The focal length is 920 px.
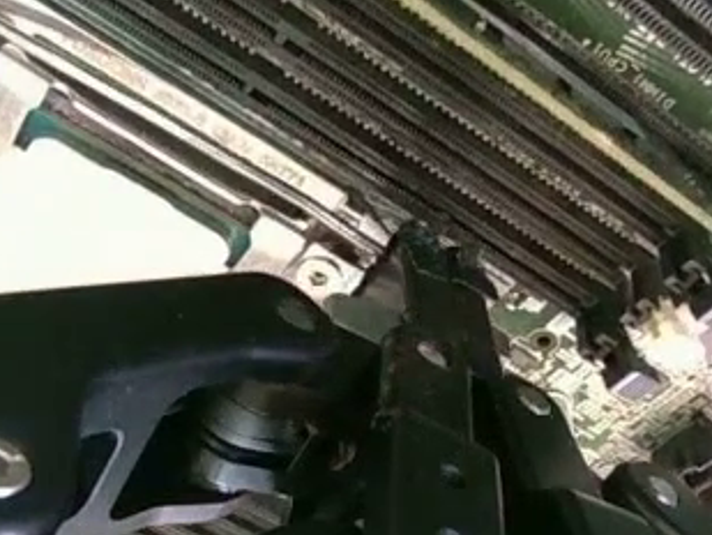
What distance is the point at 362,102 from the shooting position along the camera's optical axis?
0.147m

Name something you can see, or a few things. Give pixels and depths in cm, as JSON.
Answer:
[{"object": "cpu", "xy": [100, 215], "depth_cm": 16.0}]

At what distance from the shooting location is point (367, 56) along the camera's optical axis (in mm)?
142

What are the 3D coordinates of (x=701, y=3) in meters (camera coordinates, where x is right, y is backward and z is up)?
(0.046, -0.125, 0.035)

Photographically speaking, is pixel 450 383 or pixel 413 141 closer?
pixel 450 383

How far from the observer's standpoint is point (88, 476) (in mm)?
90

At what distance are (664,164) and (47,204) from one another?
0.342 feet

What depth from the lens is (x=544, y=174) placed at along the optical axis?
0.152 meters

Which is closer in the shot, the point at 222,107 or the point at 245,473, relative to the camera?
the point at 245,473

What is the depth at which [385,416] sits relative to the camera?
0.099 m

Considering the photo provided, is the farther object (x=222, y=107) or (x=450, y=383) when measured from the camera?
(x=222, y=107)

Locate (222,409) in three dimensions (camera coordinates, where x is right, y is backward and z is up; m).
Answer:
(-0.015, -0.105, -0.016)

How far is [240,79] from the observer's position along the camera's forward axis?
0.147 metres

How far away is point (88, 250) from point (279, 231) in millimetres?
35

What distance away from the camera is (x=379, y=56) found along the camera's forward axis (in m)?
0.142

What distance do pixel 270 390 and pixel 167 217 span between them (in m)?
0.063

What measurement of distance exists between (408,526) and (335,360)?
3.4 cm

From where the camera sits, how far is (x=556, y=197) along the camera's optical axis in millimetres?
153
